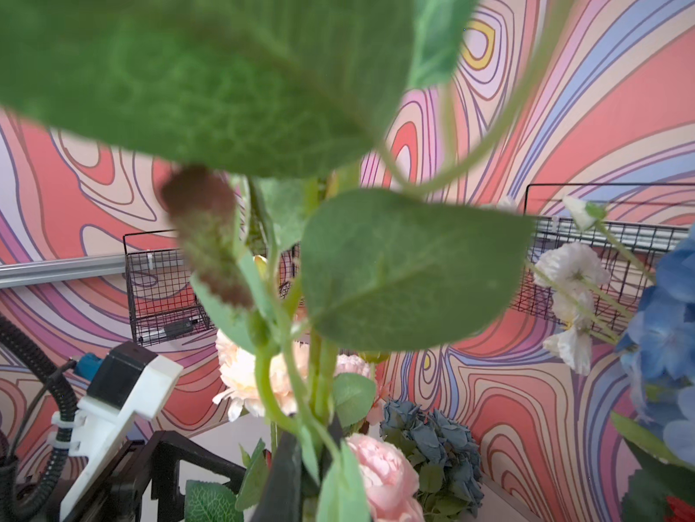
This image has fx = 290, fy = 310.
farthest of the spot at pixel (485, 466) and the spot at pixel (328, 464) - The spot at pixel (485, 466).
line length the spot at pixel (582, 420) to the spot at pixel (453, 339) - 57.9 cm.
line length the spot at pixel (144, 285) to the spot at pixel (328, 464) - 61.8 cm.
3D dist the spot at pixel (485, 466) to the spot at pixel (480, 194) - 50.0 cm.
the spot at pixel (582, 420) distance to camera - 49.5 cm.
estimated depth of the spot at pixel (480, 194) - 57.9 cm.
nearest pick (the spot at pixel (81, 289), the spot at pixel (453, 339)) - The spot at pixel (453, 339).
